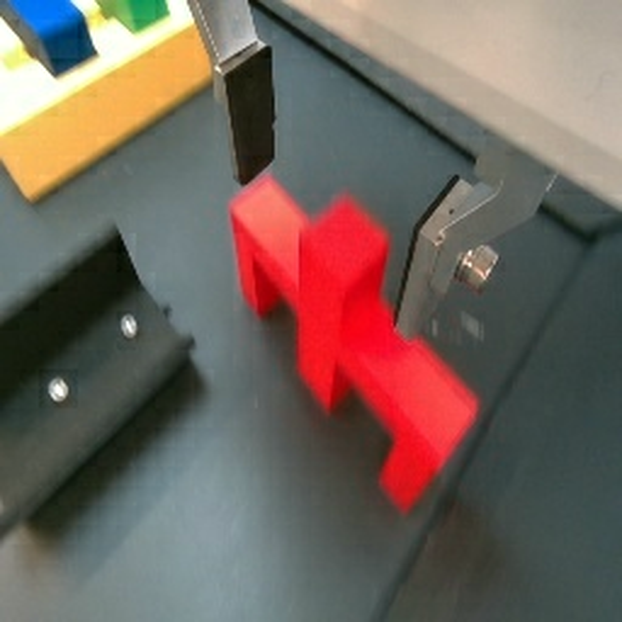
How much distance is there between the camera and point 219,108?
378 mm

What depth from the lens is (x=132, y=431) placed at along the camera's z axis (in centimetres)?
23.7

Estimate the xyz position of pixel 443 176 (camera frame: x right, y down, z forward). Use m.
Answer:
(0.125, -0.091, 0.340)

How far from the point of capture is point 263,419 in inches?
9.51

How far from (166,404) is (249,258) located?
89mm

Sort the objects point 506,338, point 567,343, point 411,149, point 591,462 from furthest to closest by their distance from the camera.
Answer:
point 411,149
point 506,338
point 567,343
point 591,462

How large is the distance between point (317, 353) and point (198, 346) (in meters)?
0.09

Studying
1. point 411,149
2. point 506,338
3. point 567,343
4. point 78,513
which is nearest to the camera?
point 78,513

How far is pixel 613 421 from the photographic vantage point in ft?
0.63

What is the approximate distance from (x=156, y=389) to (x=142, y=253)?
0.09 metres

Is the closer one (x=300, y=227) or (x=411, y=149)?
(x=300, y=227)

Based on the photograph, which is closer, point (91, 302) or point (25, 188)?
point (91, 302)

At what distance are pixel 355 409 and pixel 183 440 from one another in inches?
4.33

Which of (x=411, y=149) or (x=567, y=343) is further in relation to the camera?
(x=411, y=149)

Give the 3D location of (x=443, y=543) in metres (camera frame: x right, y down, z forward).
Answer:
(0.073, 0.092, 0.198)

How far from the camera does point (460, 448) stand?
0.774 ft

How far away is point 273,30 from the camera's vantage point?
442mm

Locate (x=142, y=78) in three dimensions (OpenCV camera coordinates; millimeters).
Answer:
(-146, -157, 339)

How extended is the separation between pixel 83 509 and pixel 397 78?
0.38 m

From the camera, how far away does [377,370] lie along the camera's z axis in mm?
181

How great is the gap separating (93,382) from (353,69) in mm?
335

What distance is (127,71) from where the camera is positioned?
327 millimetres

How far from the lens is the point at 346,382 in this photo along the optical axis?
23.6 centimetres
